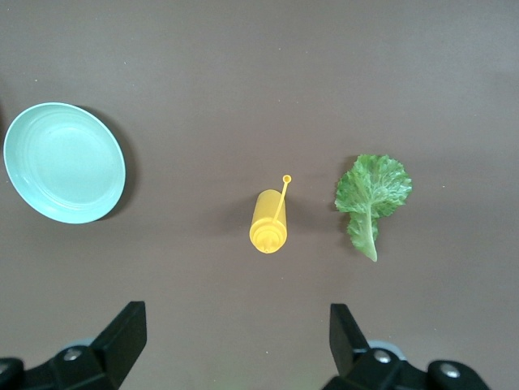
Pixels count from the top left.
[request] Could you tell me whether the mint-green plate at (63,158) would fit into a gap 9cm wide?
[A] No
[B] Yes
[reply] A
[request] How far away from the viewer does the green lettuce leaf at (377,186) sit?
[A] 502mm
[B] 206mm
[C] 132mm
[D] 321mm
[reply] A
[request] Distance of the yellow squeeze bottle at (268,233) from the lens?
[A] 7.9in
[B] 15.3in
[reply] B
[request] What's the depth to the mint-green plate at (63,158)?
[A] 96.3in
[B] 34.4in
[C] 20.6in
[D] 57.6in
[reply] C
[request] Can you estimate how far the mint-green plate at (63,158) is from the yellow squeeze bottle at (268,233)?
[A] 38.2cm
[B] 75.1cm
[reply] A
